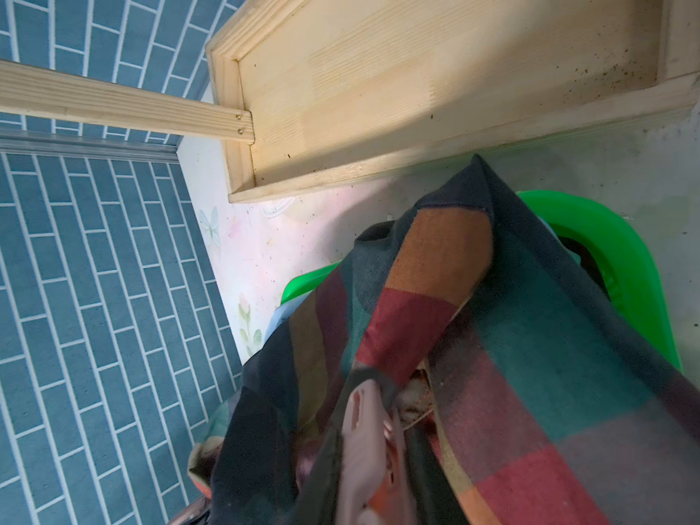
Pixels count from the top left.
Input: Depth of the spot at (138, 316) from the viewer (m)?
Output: Roughly 0.695 metres.
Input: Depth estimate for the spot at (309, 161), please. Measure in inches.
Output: Depth: 17.6 inches.
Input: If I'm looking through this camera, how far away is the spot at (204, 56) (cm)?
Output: It's about 61.0 centimetres away.
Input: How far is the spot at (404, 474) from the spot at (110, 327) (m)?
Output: It's about 0.790 metres.
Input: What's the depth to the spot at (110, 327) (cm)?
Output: 65.9 centimetres or so.
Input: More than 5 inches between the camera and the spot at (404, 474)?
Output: nope
